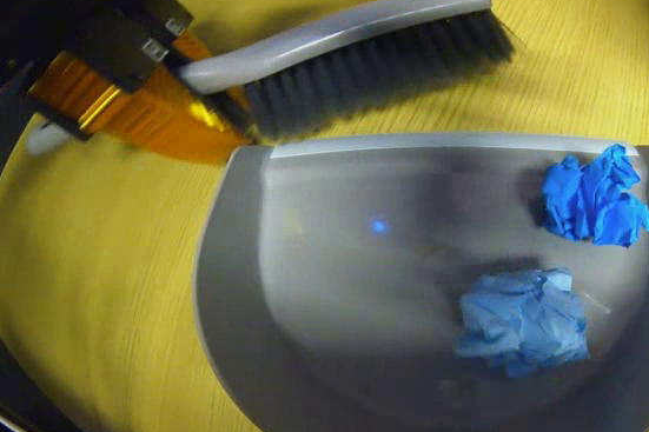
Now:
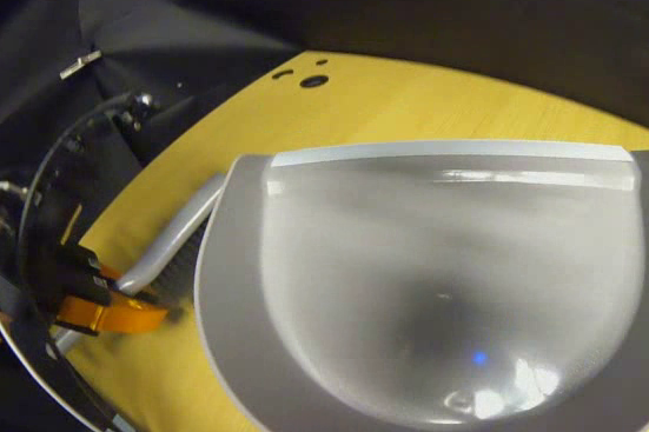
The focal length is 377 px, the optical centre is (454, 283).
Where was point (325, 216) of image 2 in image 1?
moved
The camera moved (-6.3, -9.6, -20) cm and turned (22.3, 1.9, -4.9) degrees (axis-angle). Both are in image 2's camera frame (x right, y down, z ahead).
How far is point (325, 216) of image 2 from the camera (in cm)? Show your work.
Same point in image 1: it moved, so can't triangulate
Depth by eye ≈ 16.9 cm
